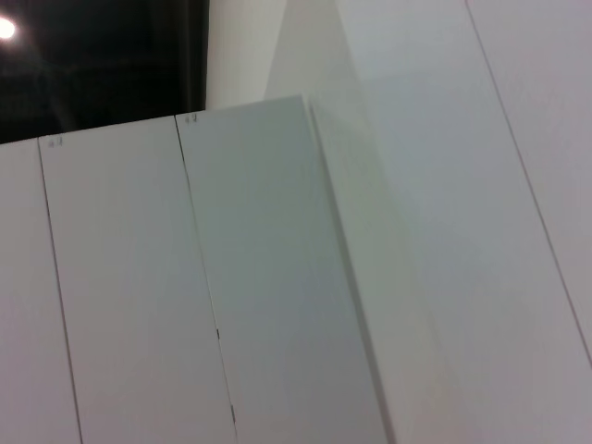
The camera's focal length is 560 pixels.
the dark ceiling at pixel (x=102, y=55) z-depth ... 4.10 m.
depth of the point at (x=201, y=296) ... 1.51 m.
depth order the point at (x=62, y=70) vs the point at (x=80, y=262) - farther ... The point at (x=62, y=70).
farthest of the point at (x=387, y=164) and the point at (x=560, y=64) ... The point at (x=387, y=164).
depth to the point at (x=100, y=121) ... 4.57 m.
